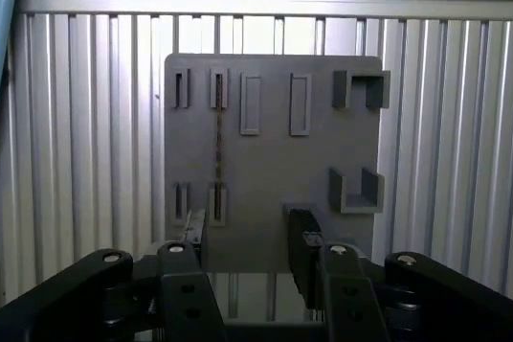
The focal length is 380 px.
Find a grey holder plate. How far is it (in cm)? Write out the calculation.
Pixel: (301, 114)
Endpoints: (277, 56), (277, 271)
Span in the image = 271 - 56 = 215 px
Actual span ≈ 21.3 cm
Distance = focal length × actual span / span in the image = 380 × 21.3 / 215 = 37.6 cm
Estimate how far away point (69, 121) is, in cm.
36.8
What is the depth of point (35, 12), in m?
0.36
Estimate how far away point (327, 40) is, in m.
0.36
